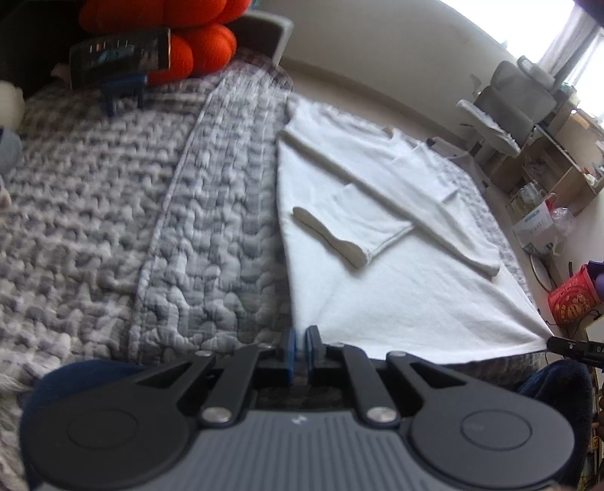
(1) Which lies at a shorter distance from the camera: the blue stand at (124,86) or the grey quilted cover at (211,234)?
A) the grey quilted cover B) the blue stand
Solution: A)
(2) Camera distance of the spot at (513,179)?
A) 1085mm B) 1900mm
Solution: B)
(3) does the spot at (188,74) sit further than 210mm away from the lens
A) No B) Yes
Solution: B)
(4) Could you tell me how far apart the blue stand at (124,86) and the grey quilted cover at (211,234) really are?
A) 161mm B) 85mm C) 303mm
Solution: C)
(5) Is it the spot at (110,299) or the spot at (203,117) that's farther from the camera?
A) the spot at (203,117) B) the spot at (110,299)
Solution: A)
(6) Would you say the spot at (278,109) sits under 200mm away from the camera?
A) Yes B) No
Solution: B)
